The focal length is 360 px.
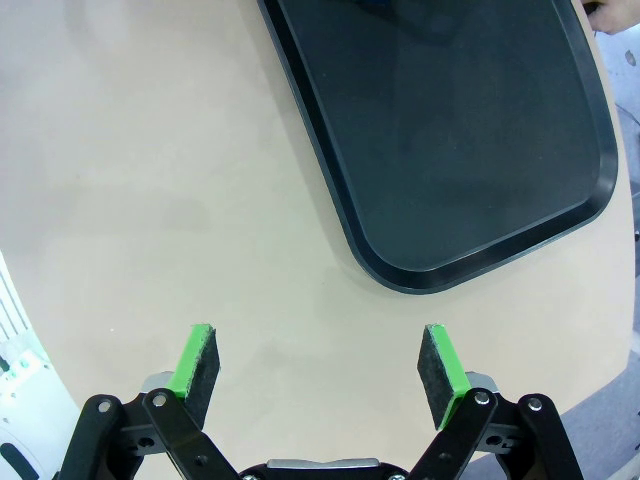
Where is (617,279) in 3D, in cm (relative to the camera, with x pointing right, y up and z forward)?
(31.0, -3.1, 28.6)

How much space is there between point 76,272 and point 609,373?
569 mm

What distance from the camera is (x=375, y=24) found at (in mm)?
222

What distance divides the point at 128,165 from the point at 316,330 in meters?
0.190

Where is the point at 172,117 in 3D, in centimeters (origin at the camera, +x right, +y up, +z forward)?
(-10.6, 9.4, 23.2)

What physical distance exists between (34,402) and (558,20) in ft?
2.350

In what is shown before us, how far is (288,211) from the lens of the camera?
25.2cm

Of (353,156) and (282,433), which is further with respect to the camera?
(282,433)

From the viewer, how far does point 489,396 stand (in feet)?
0.316

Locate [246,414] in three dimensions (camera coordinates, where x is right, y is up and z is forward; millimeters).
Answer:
(-65, -144, 289)

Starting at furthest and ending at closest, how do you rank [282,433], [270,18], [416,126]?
[282,433] > [416,126] > [270,18]

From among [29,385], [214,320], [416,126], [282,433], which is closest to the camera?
[416,126]

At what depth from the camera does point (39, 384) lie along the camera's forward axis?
0.360m

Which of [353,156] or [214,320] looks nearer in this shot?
[353,156]

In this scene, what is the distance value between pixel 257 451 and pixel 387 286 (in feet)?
0.659

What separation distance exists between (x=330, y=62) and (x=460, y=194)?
0.439 ft

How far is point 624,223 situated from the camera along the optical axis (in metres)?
0.272

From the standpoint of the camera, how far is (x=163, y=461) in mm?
301

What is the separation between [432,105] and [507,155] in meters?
0.072

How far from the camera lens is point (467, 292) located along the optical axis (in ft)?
0.903

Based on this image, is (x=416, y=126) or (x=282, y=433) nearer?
(x=416, y=126)

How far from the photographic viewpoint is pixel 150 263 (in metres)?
0.254

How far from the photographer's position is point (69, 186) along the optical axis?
0.775 ft
